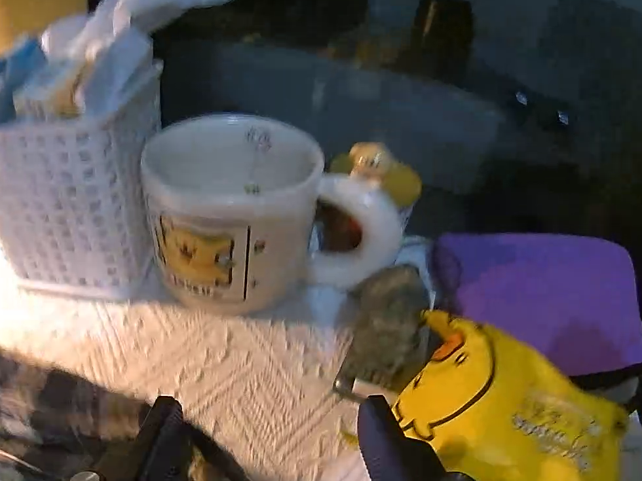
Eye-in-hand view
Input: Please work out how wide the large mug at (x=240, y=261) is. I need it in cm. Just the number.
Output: 11.3
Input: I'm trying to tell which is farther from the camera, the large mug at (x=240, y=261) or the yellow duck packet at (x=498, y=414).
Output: large mug
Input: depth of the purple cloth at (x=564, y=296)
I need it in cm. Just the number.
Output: 22.5
